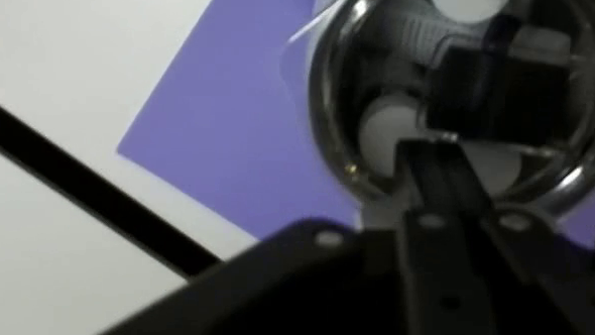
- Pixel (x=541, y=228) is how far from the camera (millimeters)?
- approximately 128 mm
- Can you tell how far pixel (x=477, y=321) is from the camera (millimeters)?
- approximately 96 mm
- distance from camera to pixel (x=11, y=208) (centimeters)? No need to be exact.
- approximately 33 cm
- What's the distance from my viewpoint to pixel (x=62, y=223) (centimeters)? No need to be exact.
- approximately 33 cm
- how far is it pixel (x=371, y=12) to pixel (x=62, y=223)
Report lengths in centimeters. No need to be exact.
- approximately 20 cm
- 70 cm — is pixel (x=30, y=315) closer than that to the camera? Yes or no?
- yes
